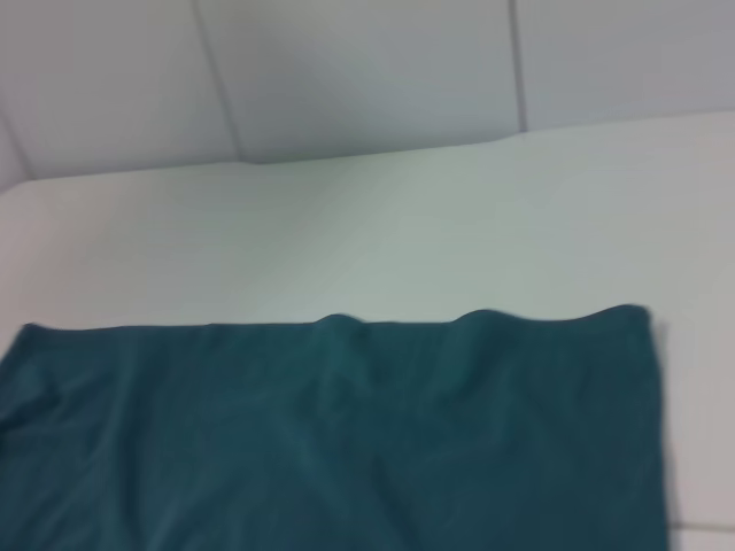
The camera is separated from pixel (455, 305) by 0.54 m.
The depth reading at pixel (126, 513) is 0.41 m.
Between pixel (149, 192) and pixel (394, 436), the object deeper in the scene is pixel (149, 192).
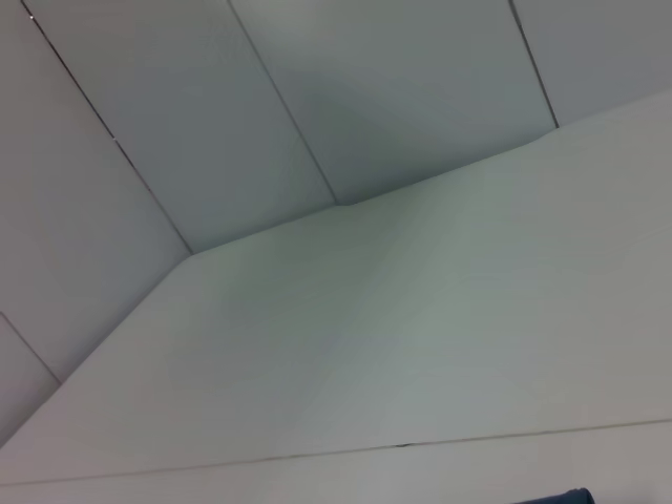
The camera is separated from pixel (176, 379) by 0.85 m.
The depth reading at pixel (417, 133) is 0.99 m.
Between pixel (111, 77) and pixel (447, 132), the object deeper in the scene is pixel (111, 77).
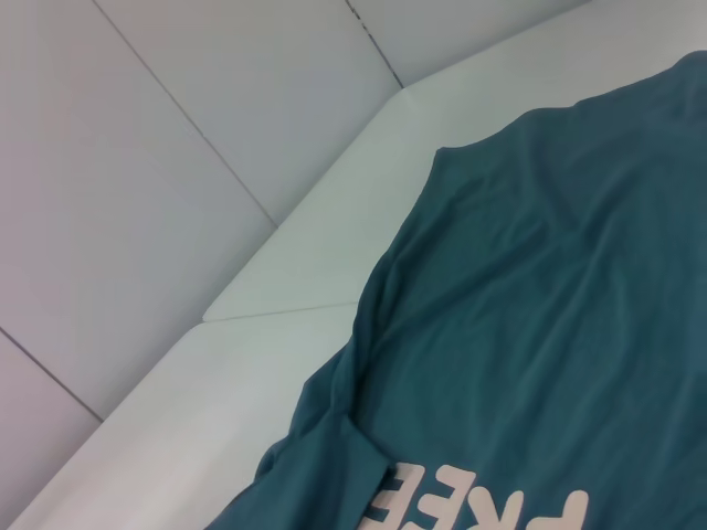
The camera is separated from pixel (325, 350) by 0.63 m.
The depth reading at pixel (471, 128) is 0.85 m.
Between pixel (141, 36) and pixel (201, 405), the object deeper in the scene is pixel (141, 36).
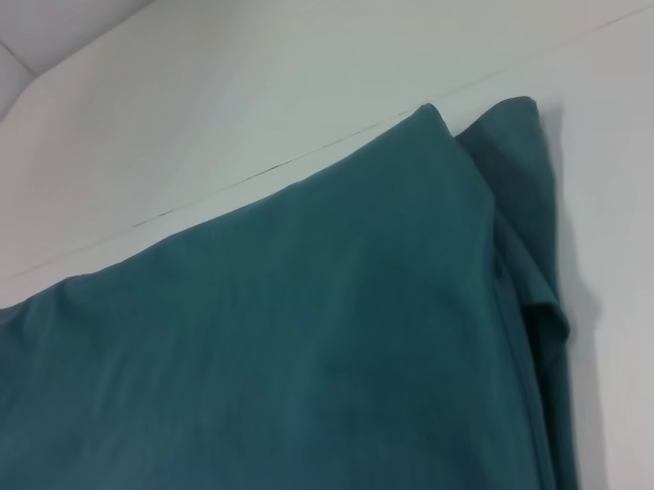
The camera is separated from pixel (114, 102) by 0.81 m.
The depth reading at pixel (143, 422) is 0.37 m.
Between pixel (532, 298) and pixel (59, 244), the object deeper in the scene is pixel (59, 244).
